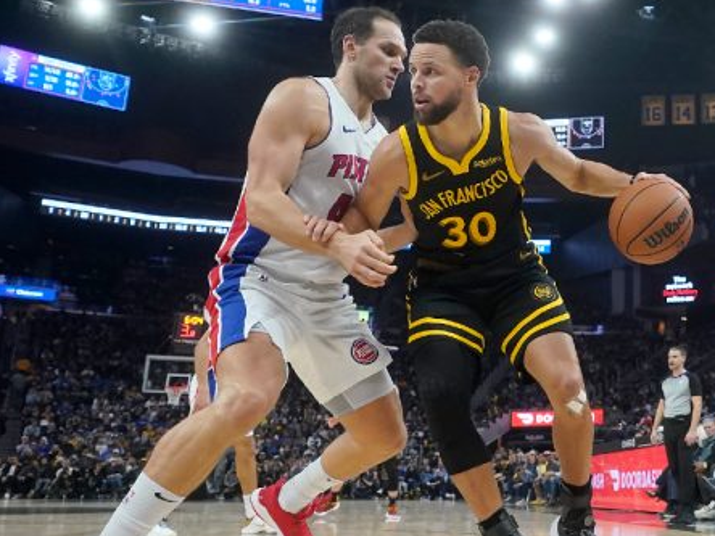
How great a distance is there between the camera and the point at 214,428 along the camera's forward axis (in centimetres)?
221

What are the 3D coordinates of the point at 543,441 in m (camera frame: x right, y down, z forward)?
(7.03, 6.60, 27.90)

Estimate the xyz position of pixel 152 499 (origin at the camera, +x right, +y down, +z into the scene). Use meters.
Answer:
(-0.60, 0.68, 2.11)

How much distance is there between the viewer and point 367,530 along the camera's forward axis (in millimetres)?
7307

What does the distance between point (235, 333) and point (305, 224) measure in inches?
19.8

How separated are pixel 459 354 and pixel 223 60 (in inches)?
1017

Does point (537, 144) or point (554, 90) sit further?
point (554, 90)

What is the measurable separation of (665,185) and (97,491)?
15779 millimetres

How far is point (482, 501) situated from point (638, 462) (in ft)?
34.7

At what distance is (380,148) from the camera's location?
9.74 feet

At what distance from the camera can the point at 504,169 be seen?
9.76ft

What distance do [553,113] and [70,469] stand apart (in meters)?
21.5

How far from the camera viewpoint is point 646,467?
11.8 metres

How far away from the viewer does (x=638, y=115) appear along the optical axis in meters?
28.4

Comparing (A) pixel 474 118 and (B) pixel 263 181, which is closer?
(B) pixel 263 181

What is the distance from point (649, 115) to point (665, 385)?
22.4m

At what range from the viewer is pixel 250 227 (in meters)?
2.81

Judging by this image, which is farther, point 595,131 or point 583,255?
point 583,255

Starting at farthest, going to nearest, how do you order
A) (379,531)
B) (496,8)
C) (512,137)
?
(496,8)
(379,531)
(512,137)

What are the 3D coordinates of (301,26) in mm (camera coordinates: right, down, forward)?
(-1812, -7808, 23720)

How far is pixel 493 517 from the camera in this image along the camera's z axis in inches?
107

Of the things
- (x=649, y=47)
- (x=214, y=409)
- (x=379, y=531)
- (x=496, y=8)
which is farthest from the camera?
(x=649, y=47)

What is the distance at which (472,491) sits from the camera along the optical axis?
109 inches
